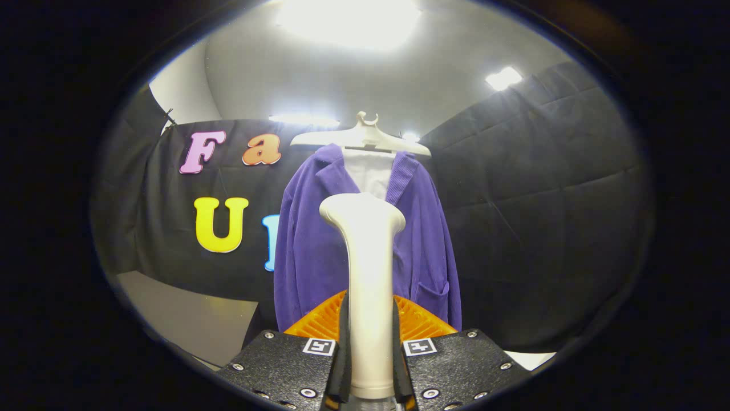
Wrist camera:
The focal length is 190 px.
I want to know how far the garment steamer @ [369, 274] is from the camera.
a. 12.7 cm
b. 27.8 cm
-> a
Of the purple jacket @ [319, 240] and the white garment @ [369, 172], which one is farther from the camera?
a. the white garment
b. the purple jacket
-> a
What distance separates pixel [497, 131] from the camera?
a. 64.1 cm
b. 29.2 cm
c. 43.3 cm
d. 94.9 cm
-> a
